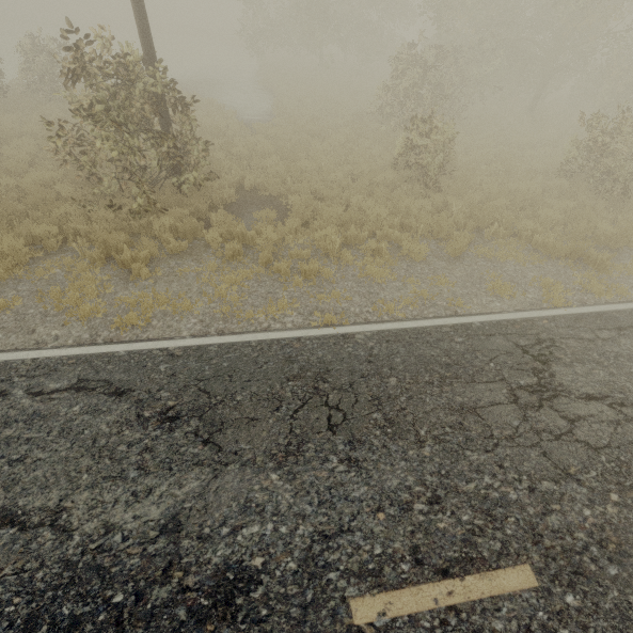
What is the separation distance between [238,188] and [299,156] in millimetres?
2643

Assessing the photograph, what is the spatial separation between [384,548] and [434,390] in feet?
7.13

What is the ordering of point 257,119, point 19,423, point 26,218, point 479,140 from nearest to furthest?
1. point 19,423
2. point 26,218
3. point 479,140
4. point 257,119

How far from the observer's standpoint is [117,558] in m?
3.18

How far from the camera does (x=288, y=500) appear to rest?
359cm

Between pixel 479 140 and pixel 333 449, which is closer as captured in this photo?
pixel 333 449

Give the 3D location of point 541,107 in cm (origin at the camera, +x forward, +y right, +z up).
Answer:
(1990, 1319, 1219)

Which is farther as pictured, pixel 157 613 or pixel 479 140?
pixel 479 140

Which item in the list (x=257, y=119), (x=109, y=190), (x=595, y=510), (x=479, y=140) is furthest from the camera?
(x=257, y=119)

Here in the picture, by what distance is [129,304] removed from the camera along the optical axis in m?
6.32

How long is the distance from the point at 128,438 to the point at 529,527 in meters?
4.56

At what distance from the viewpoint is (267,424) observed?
429 centimetres

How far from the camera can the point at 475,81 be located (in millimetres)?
17516

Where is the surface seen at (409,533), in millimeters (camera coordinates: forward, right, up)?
(3367, 942, -2189)

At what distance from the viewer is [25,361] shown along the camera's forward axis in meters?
5.06

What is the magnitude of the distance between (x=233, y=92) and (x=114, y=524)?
85.2 feet

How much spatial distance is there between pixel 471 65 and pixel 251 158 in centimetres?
1288

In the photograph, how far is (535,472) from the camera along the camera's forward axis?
3.86 metres

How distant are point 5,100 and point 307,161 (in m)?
15.7

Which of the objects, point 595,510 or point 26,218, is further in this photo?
point 26,218

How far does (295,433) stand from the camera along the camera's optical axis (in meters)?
4.19

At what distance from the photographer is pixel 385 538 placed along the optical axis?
10.9 ft

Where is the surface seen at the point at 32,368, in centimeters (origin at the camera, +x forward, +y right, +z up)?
(494, -402, -75)
